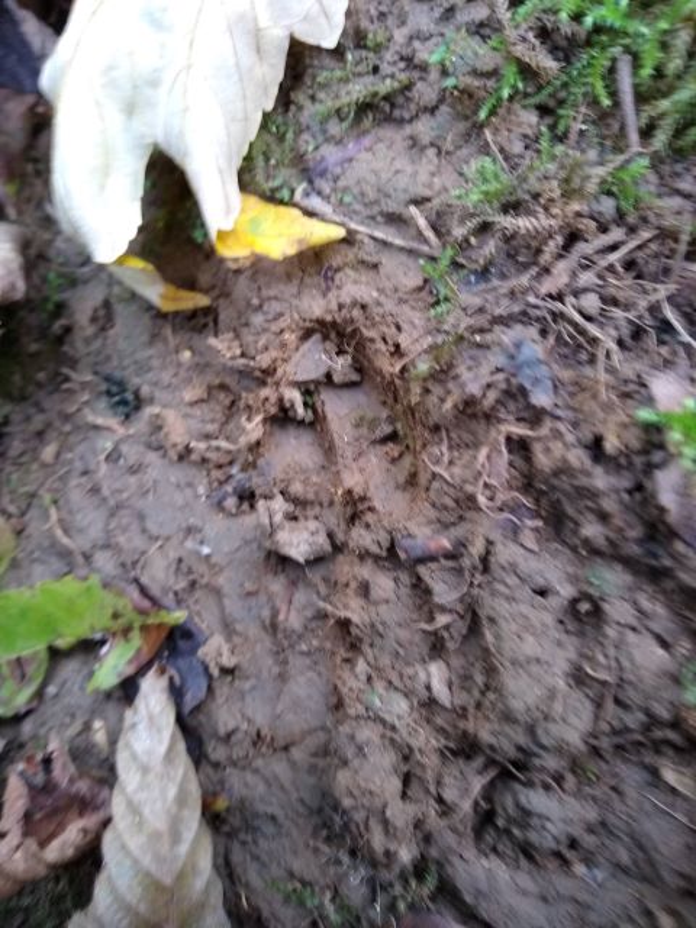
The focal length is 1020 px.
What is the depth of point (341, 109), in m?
0.34
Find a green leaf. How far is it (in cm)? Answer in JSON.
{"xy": [115, 661], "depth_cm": 32.0}
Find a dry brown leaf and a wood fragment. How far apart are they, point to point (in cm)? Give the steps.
Dry brown leaf: pixel (154, 828), depth ≈ 28.6 cm
Wood fragment: pixel (358, 226), depth ≈ 33.3 cm
Difference across the image ≈ 18.9 cm
Depth difference = 33.3 - 28.6 = 4.7 cm
Total distance = √(difference across the image² + depth difference²) = √(18.9² + 4.7²) = 19.5 cm
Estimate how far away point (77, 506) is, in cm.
34.4
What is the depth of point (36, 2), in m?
0.37
